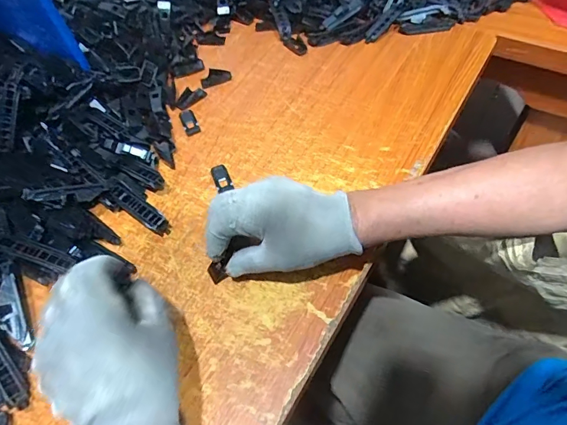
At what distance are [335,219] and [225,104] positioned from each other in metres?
0.268

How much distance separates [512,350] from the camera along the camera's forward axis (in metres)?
0.423

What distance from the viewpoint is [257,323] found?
0.370 m

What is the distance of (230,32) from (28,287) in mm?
432

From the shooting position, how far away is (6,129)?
450 mm

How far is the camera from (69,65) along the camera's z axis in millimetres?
530

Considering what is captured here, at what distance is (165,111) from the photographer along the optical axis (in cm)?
52.2

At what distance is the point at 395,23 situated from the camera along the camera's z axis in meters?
0.568

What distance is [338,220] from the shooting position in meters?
0.337

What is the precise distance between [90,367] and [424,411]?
1.058 ft

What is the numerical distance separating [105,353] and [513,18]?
0.646m

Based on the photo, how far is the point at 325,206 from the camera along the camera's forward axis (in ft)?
1.130

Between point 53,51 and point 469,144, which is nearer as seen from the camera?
point 53,51

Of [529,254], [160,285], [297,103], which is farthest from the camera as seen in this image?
[297,103]

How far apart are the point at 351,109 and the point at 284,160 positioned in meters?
0.111

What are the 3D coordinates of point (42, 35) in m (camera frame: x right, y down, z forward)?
(-0.298, -0.219, 0.507)

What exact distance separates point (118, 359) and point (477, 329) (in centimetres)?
37.9

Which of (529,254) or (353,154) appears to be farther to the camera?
(353,154)

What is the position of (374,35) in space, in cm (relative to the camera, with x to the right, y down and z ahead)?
(12.6, -24.5, 56.6)

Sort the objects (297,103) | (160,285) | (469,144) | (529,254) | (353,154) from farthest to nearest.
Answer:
(469,144)
(297,103)
(353,154)
(160,285)
(529,254)

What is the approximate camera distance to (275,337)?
36.1 centimetres

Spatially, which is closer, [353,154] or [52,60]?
[353,154]

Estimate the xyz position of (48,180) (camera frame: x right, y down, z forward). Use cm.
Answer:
(-24.7, -3.3, 42.9)
